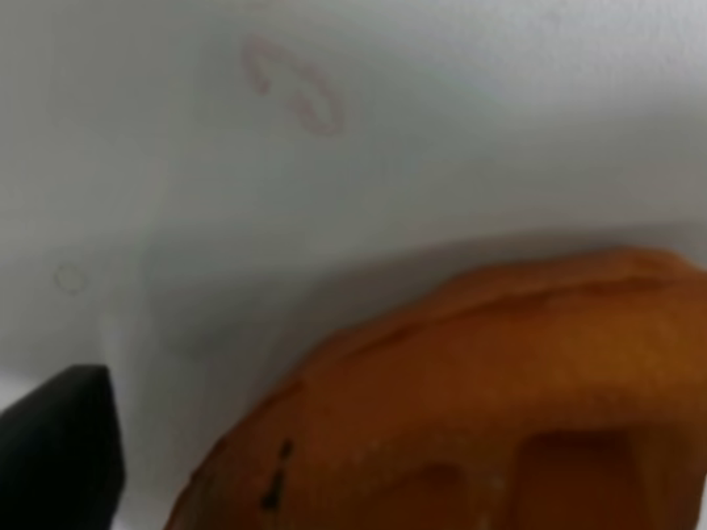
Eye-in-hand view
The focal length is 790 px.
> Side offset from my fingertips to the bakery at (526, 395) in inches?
0.3 in to the right
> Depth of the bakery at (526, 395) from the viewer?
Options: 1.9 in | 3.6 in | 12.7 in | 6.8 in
3.6 in
